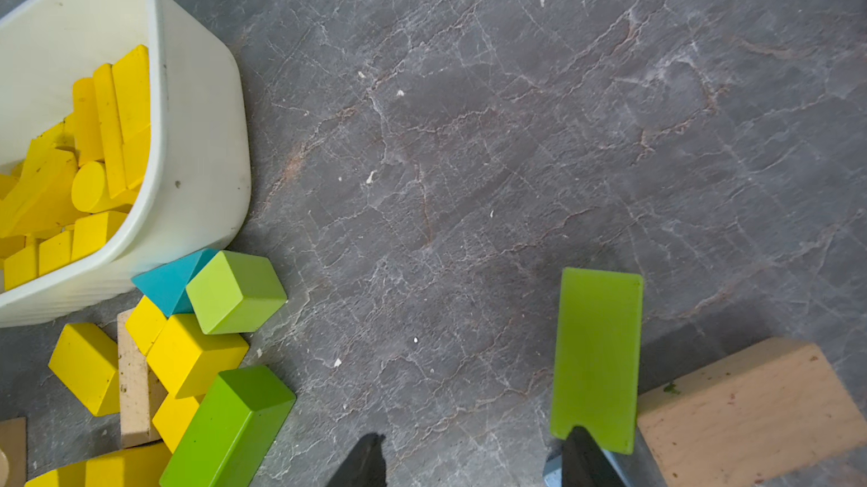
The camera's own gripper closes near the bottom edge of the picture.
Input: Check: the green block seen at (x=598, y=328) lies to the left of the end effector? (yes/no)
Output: No.
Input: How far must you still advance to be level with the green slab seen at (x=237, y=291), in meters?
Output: About 0.097 meters.
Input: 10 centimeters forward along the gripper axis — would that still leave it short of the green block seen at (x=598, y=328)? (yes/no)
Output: No.
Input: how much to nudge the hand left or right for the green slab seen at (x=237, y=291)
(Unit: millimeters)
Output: 117 millimeters left.
